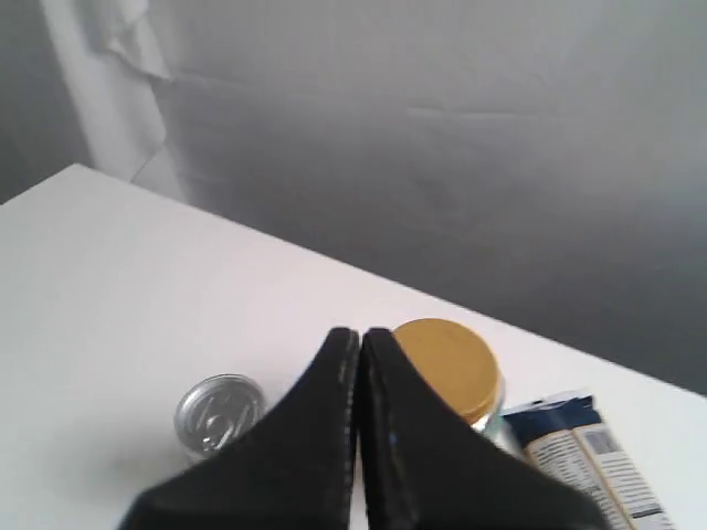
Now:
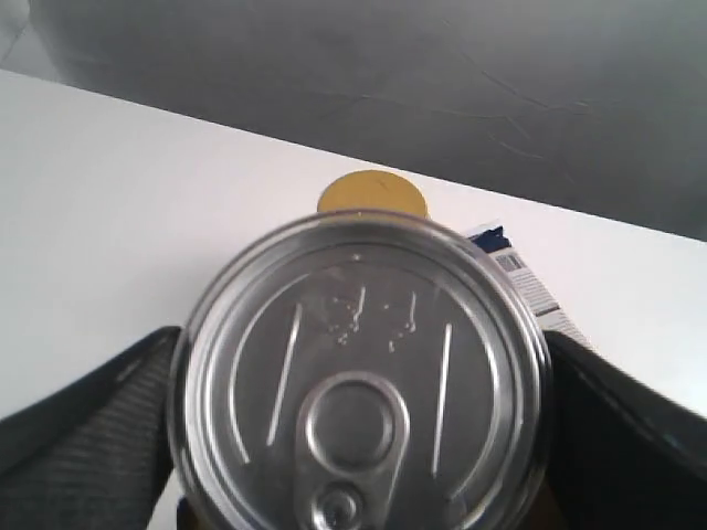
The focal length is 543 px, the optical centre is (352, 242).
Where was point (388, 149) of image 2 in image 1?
[474, 289]
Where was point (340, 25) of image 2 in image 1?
[434, 169]
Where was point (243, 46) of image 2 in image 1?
[342, 180]
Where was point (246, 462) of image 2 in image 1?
out of view
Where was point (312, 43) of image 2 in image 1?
[406, 182]
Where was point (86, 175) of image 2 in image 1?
[177, 286]
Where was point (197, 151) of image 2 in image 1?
[280, 274]
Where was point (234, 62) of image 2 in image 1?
[332, 193]
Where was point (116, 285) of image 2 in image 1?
[177, 399]
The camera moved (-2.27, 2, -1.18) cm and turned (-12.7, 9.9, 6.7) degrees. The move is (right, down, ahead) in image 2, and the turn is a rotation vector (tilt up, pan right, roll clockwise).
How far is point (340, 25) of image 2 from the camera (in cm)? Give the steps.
Same point in image 1: (434, 169)
Lens distortion: small
Without the rotation = (434, 169) rotated by (12.7, -9.9, -6.7) degrees = (325, 38)
Disparity in x = 325 − 340 = -15 px
Pixels from centre = 325 − 352 = -27 px
Depth = (focal length × move right − pixels from centre × move ahead) ÷ disparity = (543 × (-2.27) − (-27) × (-1.18)) ÷ (-15) = (-1232.61 − 31.86) ÷ (-15) = -1264.47 ÷ (-15) = 84.3 cm
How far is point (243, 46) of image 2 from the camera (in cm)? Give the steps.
Same point in image 1: (342, 180)
Lens distortion: small
Without the rotation = (342, 180) rotated by (12.7, -9.9, -6.7) degrees = (228, 58)
Disparity in x = 228 − 243 = -15 px
Pixels from centre = 228 − 352 = -124 px
Depth = (focal length × move right − pixels from centre × move ahead) ÷ disparity = (543 × (-2.27) − (-124) × (-1.18)) ÷ (-15) = (-1232.61 − 146.32) ÷ (-15) = -1378.93 ÷ (-15) = 91.9 cm
